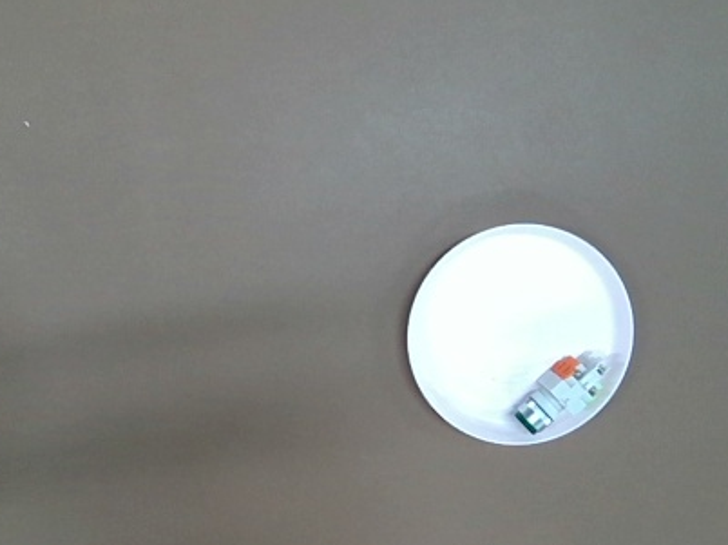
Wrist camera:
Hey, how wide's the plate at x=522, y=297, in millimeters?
186 mm wide.

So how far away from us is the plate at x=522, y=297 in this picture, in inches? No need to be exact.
Approximately 23 in.

